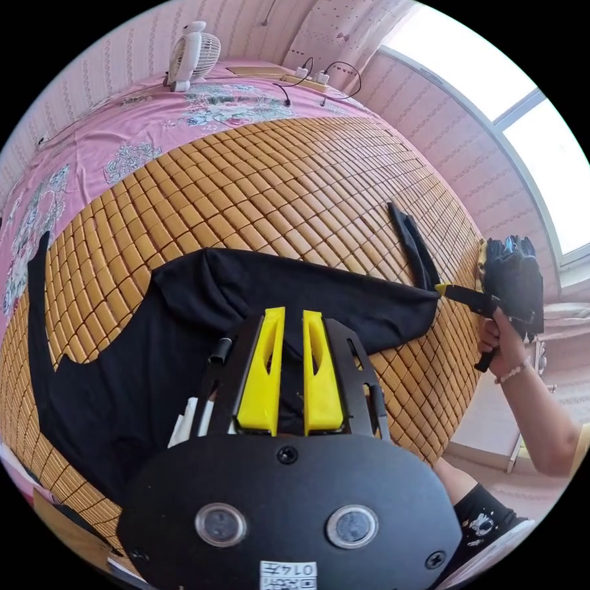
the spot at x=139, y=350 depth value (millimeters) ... 175
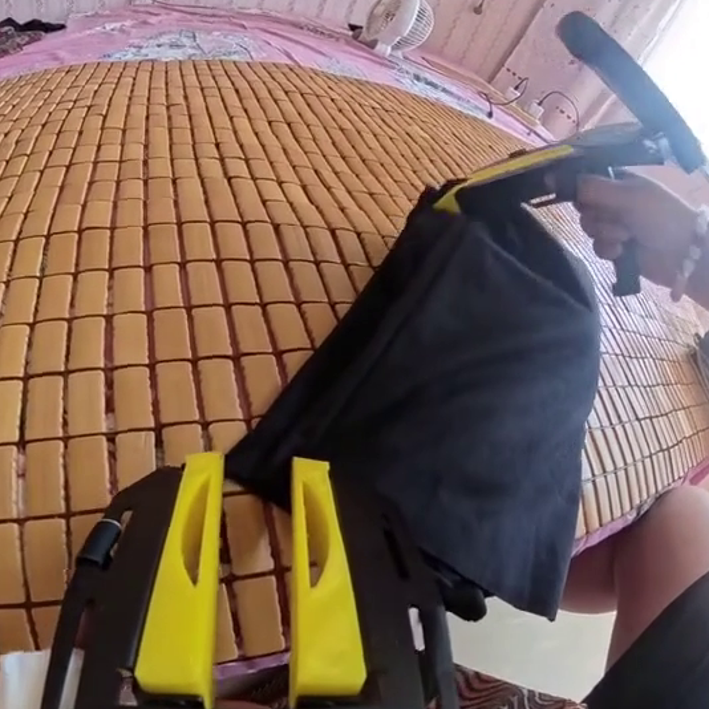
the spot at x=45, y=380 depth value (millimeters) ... 138
